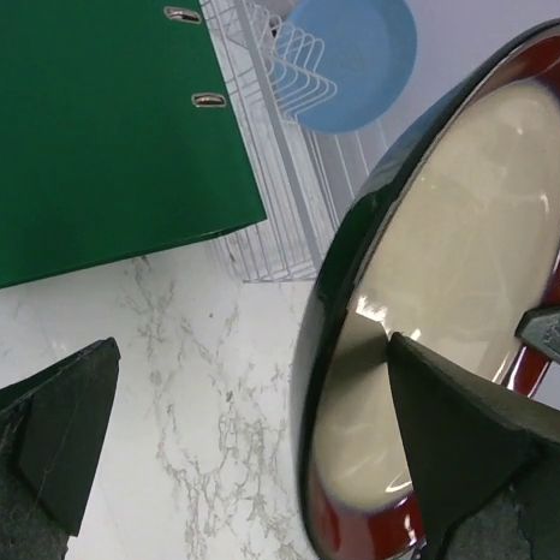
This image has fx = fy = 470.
finger-to-plate at pixel [471, 228] gap:
10.1 cm
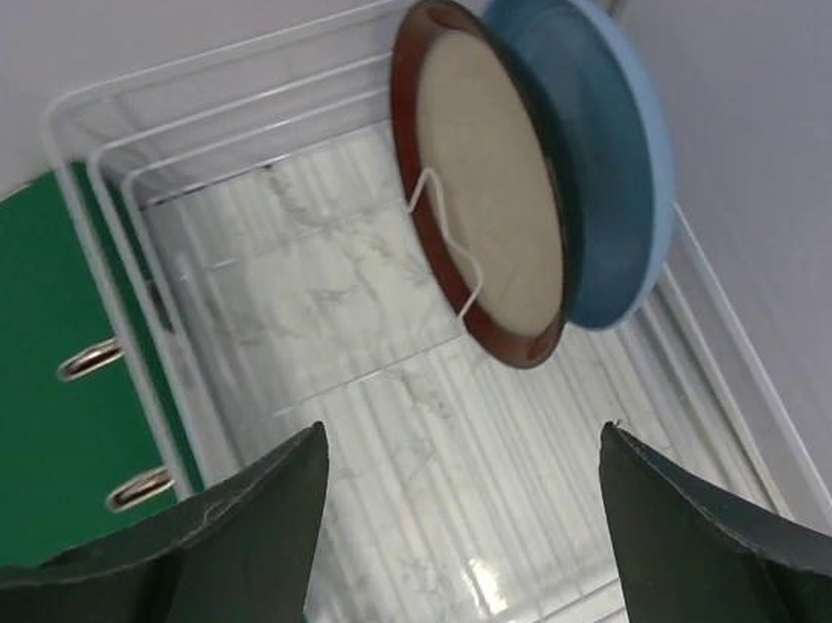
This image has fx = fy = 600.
finger-to-red-rimmed beige plate at pixel [467, 122] gap:
23.4 cm
